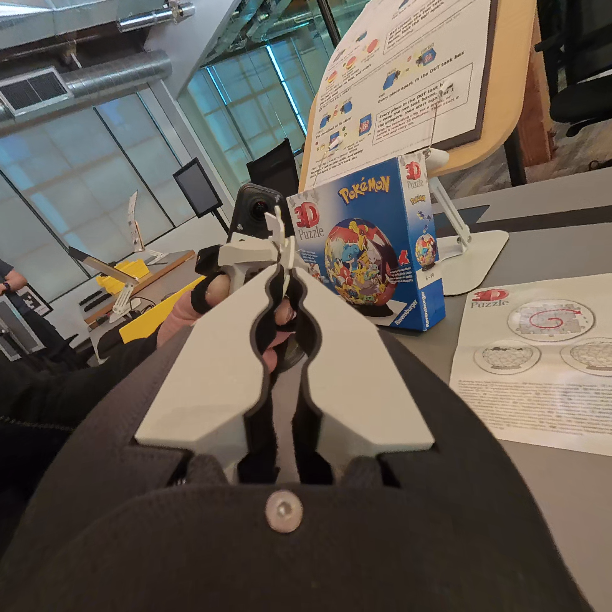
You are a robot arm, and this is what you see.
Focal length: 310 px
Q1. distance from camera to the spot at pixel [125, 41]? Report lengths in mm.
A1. Its depth is about 3949 millimetres.

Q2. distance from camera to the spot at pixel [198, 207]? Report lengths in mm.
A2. Its depth is about 2000 millimetres.

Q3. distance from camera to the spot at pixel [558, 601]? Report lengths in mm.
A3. Its depth is about 48 millimetres.

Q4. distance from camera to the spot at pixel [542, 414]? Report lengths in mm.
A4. Its depth is about 254 millimetres.

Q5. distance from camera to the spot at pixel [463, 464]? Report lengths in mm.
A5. Its depth is about 64 millimetres.

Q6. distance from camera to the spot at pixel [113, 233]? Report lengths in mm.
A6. Its depth is about 4617 millimetres.

